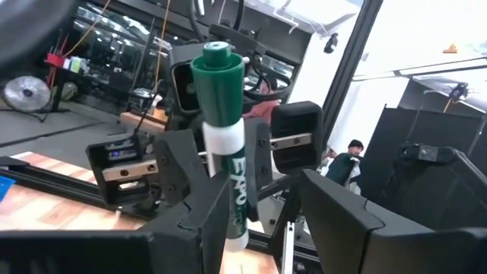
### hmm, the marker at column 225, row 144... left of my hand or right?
Left.

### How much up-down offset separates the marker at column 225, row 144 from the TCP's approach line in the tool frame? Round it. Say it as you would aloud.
Up by two centimetres.

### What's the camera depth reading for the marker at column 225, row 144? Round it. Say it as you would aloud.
Ten centimetres.

